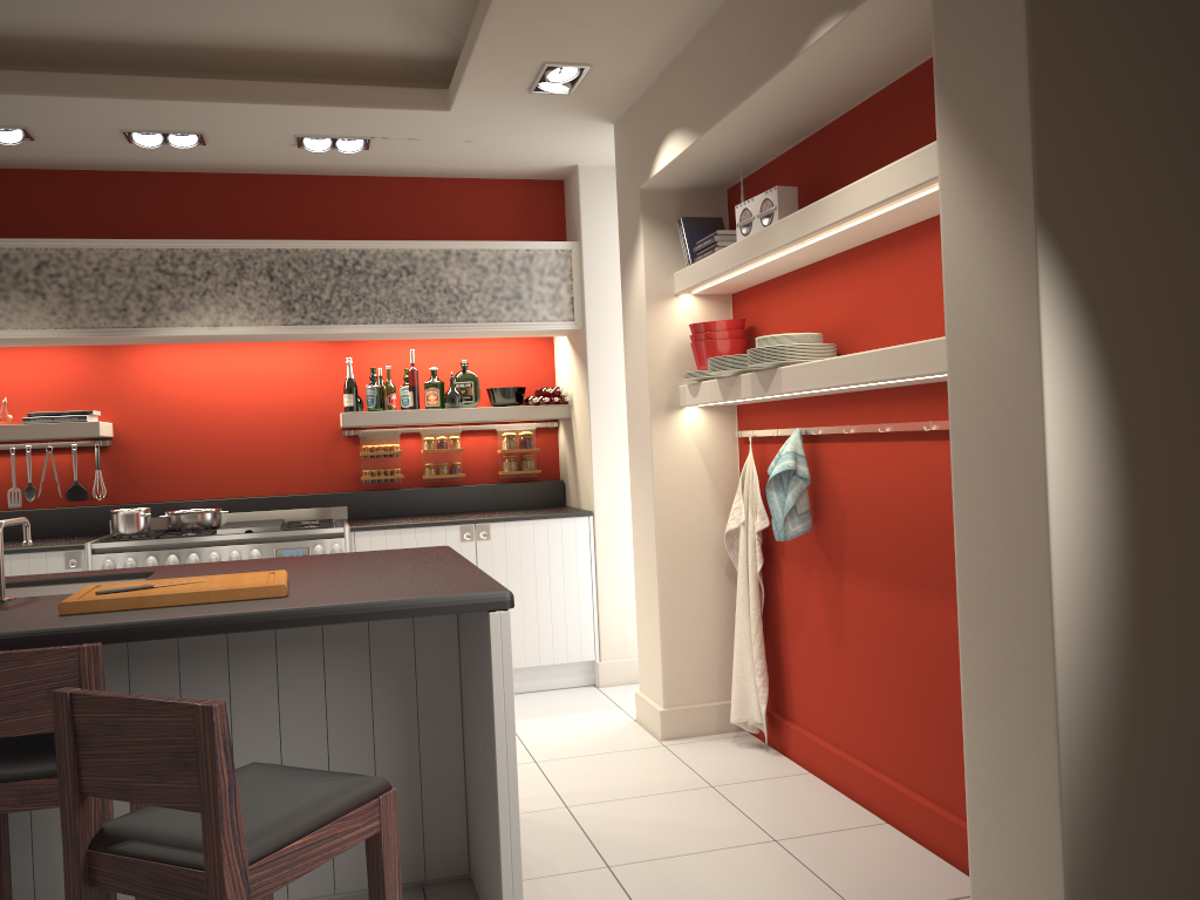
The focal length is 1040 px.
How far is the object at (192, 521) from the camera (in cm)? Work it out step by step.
Endpoints: (163, 518), (222, 514)
Physical size: about 33.5 cm
Size in pixels = sqrt((222 - 163)^2 + (518 - 514)^2) = 59 px
Distance = focal length * physical size / size in pixels = 1040 * 33.5 / 59 = 590.5 cm
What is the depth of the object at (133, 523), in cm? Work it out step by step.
Endpoints: (110, 521), (150, 521)
Physical size: about 21.3 cm
Size in pixels = 150 - 110 = 40 px
Distance = focal length * physical size / size in pixels = 1040 * 21.3 / 40 = 553.8 cm
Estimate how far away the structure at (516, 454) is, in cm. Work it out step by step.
Endpoints: (521, 423), (521, 478)
Physical size: about 34.6 cm
Size in pixels = 478 - 423 = 55 px
Distance = focal length * physical size / size in pixels = 1040 * 34.6 / 55 = 654.3 cm
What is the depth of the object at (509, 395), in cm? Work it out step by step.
Endpoints: (487, 391), (525, 391)
Physical size: about 24.0 cm
Size in pixels = 525 - 487 = 38 px
Distance = focal length * physical size / size in pixels = 1040 * 24.0 / 38 = 656.8 cm
